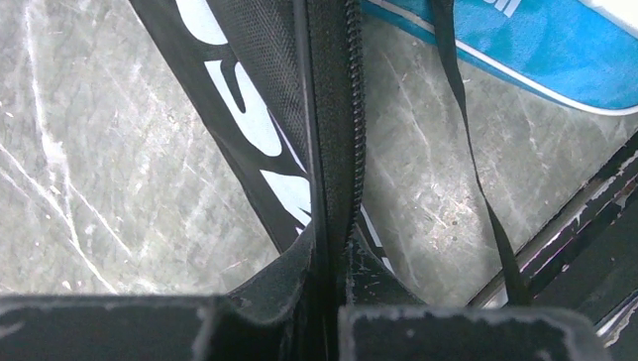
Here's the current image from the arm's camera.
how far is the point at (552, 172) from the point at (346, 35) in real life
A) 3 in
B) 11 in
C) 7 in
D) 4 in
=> C) 7 in
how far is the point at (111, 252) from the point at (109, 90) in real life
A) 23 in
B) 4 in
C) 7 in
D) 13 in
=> B) 4 in
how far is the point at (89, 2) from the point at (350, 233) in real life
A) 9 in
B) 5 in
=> A) 9 in
